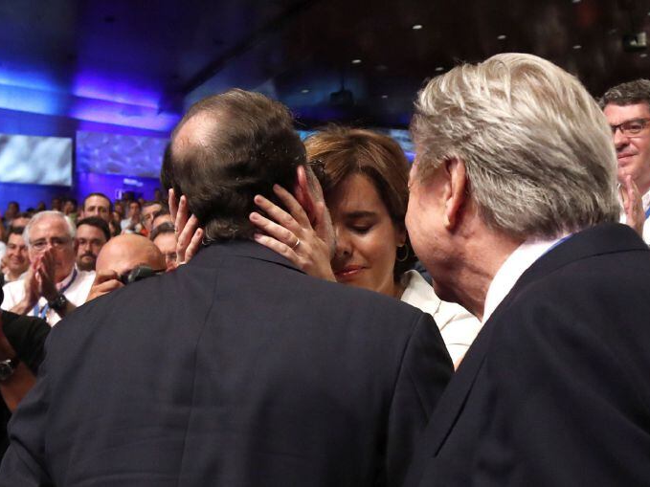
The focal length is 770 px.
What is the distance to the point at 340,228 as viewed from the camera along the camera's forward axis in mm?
1878

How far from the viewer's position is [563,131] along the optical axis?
96 cm

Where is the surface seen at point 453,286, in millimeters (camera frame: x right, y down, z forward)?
(190, 64, 1133)

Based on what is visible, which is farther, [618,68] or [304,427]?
[618,68]

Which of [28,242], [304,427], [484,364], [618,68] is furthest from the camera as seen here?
[618,68]

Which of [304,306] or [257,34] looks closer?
[304,306]

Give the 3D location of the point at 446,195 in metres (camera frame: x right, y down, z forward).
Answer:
(0.17, -0.07, 1.09)

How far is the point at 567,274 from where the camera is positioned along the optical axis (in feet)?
2.76

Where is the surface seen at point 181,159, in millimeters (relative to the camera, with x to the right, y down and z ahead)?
(-233, -137, 1243)

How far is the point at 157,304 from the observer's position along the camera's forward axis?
45.2 inches

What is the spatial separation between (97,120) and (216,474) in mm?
14449

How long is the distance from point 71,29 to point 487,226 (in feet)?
29.0

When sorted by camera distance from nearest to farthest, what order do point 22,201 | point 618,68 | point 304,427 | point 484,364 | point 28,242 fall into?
1. point 484,364
2. point 304,427
3. point 28,242
4. point 618,68
5. point 22,201

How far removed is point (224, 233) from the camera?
1.23 m

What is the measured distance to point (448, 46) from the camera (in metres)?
10.0

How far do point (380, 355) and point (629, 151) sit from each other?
2.16m

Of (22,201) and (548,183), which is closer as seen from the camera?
(548,183)

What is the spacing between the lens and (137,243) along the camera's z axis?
2464mm

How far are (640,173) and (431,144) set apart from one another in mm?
2022

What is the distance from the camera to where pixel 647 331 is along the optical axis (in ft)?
2.57

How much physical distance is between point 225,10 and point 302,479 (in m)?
7.67

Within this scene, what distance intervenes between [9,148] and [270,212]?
46.9 ft

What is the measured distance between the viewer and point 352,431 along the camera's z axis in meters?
1.04
